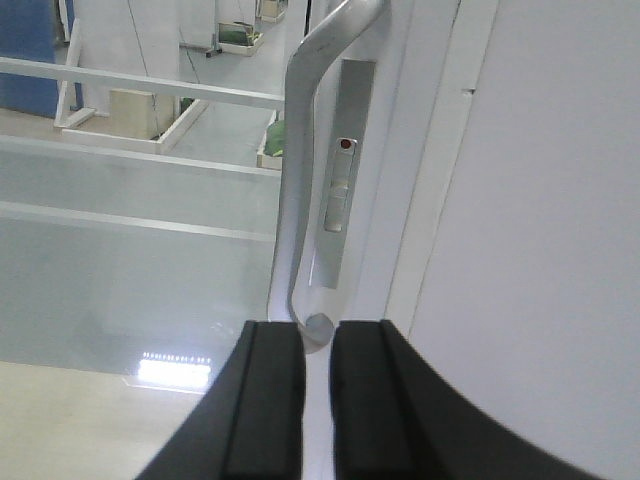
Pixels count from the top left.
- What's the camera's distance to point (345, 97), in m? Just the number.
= 0.399
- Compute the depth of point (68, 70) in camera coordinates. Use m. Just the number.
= 0.395
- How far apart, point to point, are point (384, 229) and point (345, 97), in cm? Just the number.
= 12.5
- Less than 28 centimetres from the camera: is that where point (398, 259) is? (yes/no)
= no
